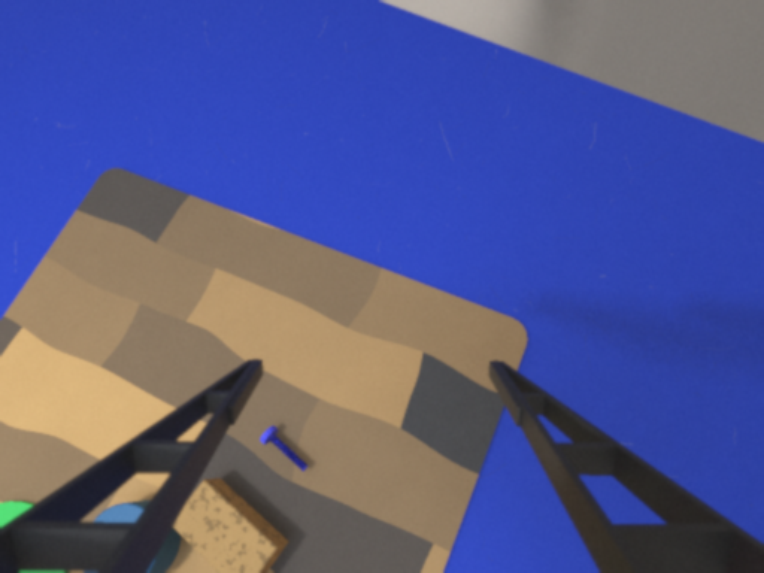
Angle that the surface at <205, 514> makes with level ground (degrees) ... 0°
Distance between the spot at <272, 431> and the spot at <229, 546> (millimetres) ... 64 millimeters
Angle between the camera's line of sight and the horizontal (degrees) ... 69°
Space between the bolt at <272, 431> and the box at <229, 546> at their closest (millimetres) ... 33 millimeters
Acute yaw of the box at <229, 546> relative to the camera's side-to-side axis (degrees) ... 37°
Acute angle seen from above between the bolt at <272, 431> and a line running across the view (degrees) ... 39°
